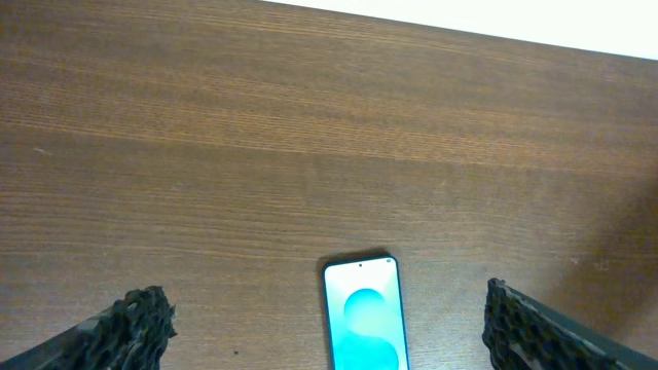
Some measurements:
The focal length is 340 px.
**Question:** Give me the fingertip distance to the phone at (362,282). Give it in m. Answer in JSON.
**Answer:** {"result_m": 0.242}

